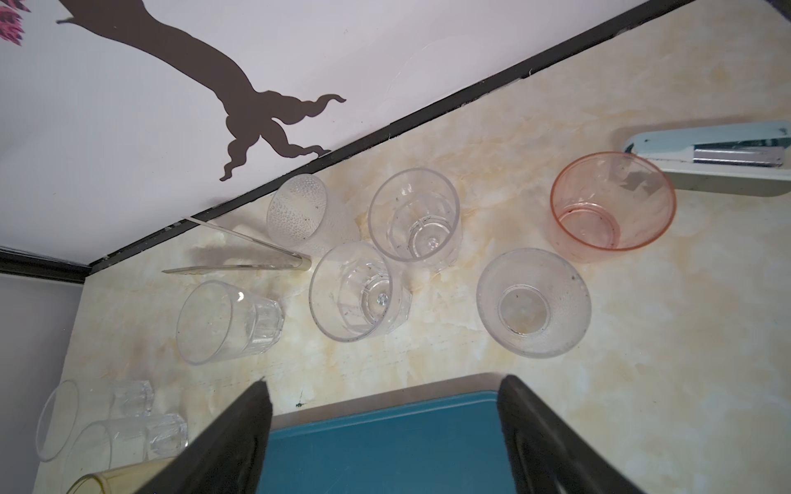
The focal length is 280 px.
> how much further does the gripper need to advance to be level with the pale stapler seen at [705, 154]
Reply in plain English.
To be level with the pale stapler seen at [705, 154], the gripper must still advance 17.7 centimeters.
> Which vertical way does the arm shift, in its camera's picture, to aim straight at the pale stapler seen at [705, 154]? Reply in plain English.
For the fingers to point right at the pale stapler seen at [705, 154], the wrist-cam view says move up.
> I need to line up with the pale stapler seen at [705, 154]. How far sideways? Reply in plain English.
Measured left/right from the fingertips, the pale stapler seen at [705, 154] sits 26.7 centimeters right.
